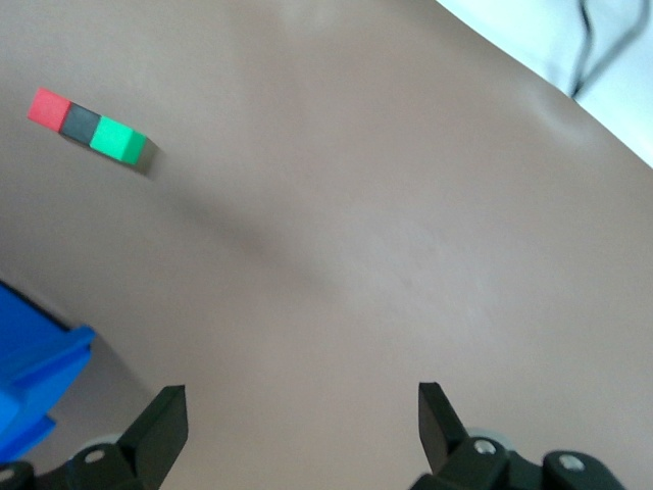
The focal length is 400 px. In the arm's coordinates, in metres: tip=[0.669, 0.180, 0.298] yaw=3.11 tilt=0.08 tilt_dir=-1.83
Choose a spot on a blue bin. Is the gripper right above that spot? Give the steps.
Blue bin: pixel (32, 384)
Where the gripper would land: (313, 288)
Offset right in the image ≈ -0.245 m
Offset up in the image ≈ -0.064 m
Image right, in the arm's axes = (cos(yaw), sin(yaw)) = (cos(3.11), sin(3.11)) = (-1.000, 0.032)
Image up, in the arm's axes = (-sin(yaw), cos(yaw)) = (-0.032, -1.000)
Move = offset right · image right + offset up · image up = -0.245 · (-1.000, 0.032) + (-0.064) · (-0.032, -1.000) = (0.247, 0.056) m
Target = tip + move = (0.669, 0.180) + (0.247, 0.056) = (0.916, 0.236) m
Length of the move = √(0.247² + 0.056²) = 0.253 m
Lined up (within 0.02 m)? 0.253 ≥ 0.02, so no
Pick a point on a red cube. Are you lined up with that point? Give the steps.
Red cube: pixel (47, 107)
Where the gripper would land: (313, 288)
Offset right in the image ≈ -0.275 m
Offset up in the image ≈ 0.200 m
Image right, in the arm's axes = (cos(yaw), sin(yaw)) = (cos(3.11), sin(3.11)) = (-1.000, 0.032)
Image up, in the arm's axes = (-sin(yaw), cos(yaw)) = (-0.032, -1.000)
Move = offset right · image right + offset up · image up = -0.275 · (-1.000, 0.032) + 0.200 · (-0.032, -1.000) = (0.269, -0.209) m
Target = tip + move = (0.669, 0.180) + (0.269, -0.209) = (0.938, -0.029) m
Length of the move = √(0.269² + (-0.209)²) = 0.341 m
Lined up (within 0.02 m)? 0.341 ≥ 0.02, so no
